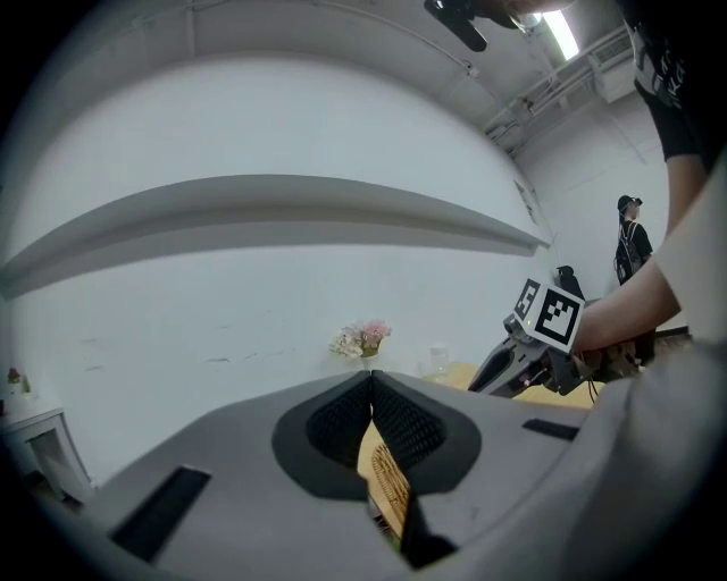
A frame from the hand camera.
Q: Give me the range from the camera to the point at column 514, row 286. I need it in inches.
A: 45.2 in from the camera.
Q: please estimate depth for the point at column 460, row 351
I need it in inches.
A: The point at column 460, row 351 sits about 30.0 in away.
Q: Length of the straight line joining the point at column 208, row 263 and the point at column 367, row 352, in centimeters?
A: I get 57.3 cm.
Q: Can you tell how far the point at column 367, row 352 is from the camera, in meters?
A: Approximately 0.447 m.
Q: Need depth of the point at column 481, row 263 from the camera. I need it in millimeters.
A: The point at column 481, row 263 sits about 985 mm away.
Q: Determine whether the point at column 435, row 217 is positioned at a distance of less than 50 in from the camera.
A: yes
